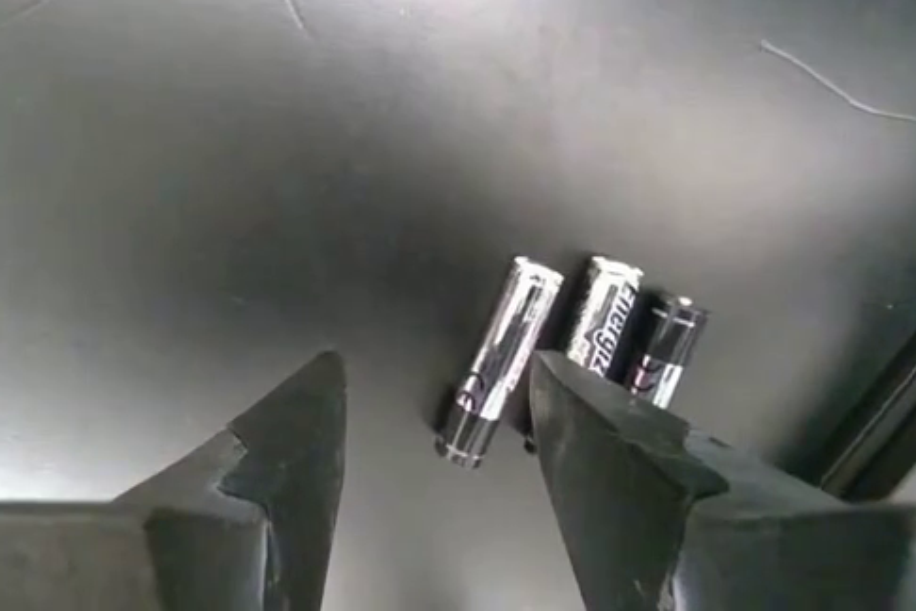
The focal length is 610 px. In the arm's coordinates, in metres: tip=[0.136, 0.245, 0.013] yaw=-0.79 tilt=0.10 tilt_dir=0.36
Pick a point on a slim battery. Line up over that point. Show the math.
Slim battery: at (534, 281)
Going straight down, the gripper lands at: (421, 331)
Error right in the image ≈ 0.024 m
Error up in the image ≈ 0.011 m
Image right, in the arm's axes = (cos(yaw), sin(yaw)) = (cos(-0.79), sin(-0.79)) = (0.704, -0.710)
Image up, in the arm's axes = (-sin(yaw), cos(yaw)) = (0.710, 0.704)
Move = error right × image right + error up × image up = 0.024 × (0.704, -0.710) + 0.011 × (0.710, 0.704) = (0.025, -0.009) m
Goal = tip + move = (0.136, 0.245) + (0.025, -0.009) = (0.161, 0.236) m
Distance to move = √(0.025² + (-0.009)²) = 0.027 m
Lined up before the move (within 0.02 m)? 0.027 ≥ 0.02, so no
